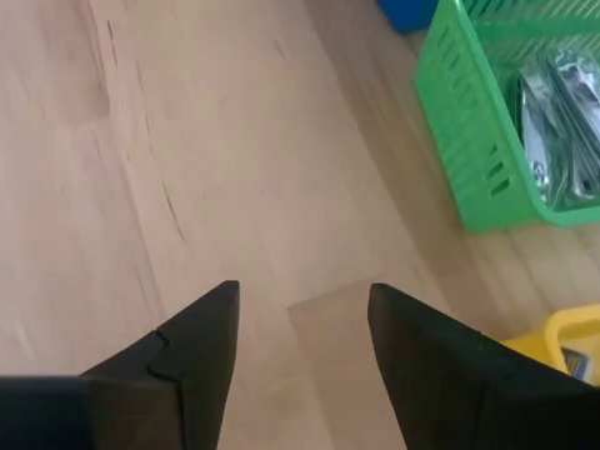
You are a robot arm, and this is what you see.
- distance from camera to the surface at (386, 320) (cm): 9.3
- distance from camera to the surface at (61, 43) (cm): 18.4
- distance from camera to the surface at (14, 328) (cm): 14.3
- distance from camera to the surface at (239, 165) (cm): 18.4
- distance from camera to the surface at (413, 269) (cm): 18.5
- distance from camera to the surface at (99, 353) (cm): 14.7
